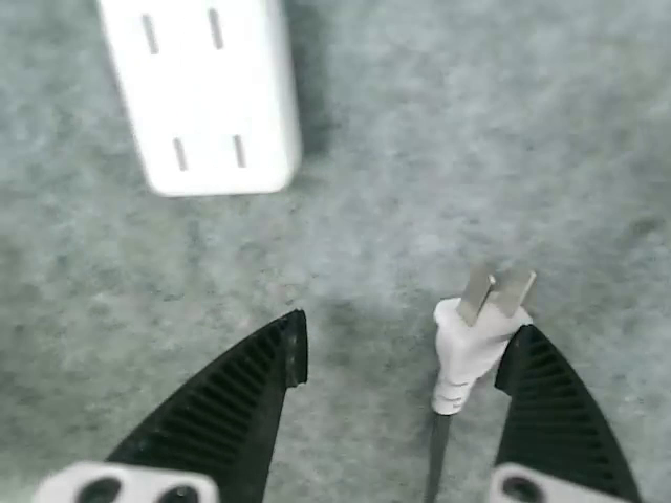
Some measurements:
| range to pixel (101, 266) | 13.0 cm. |
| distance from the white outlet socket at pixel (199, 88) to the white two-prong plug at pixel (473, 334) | 8.7 cm. |
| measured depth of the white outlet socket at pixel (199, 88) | 8.8 cm. |
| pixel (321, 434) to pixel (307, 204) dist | 7.9 cm. |
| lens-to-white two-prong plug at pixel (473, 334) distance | 12.4 cm. |
